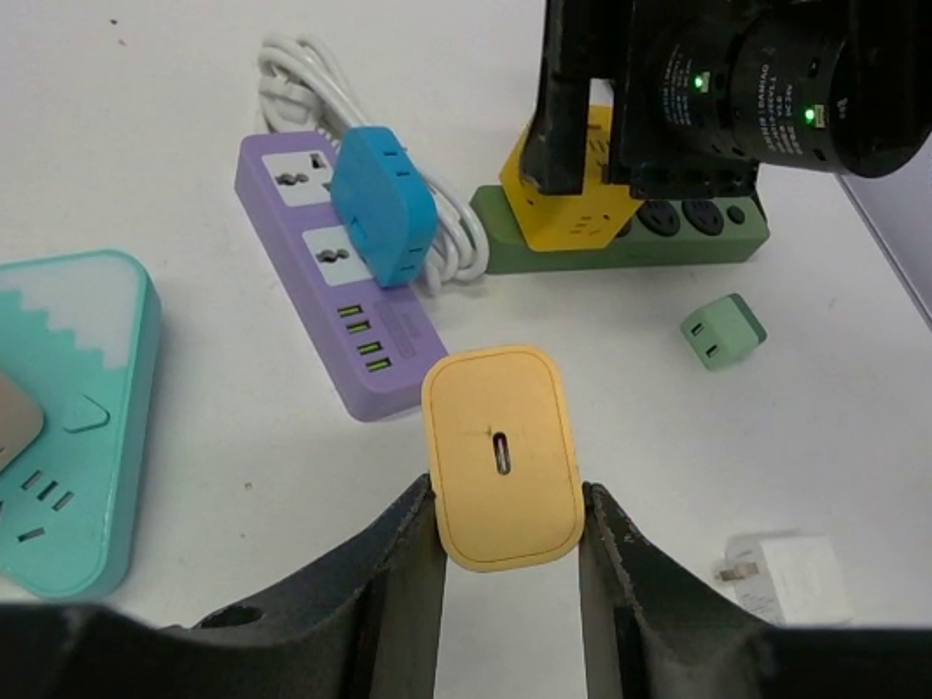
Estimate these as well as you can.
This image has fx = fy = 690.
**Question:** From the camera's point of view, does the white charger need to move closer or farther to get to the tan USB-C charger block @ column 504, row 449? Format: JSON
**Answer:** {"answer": "closer"}

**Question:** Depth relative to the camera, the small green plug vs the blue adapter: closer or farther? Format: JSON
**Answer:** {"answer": "farther"}

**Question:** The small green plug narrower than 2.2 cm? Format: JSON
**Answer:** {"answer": false}

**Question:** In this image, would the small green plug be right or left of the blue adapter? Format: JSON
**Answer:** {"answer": "right"}

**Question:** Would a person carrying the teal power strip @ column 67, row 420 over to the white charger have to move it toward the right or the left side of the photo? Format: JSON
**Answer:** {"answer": "right"}

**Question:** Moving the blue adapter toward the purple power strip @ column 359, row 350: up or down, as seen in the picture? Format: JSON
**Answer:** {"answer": "down"}

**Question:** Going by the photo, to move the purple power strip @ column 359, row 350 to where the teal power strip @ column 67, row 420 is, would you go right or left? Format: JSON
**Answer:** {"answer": "left"}

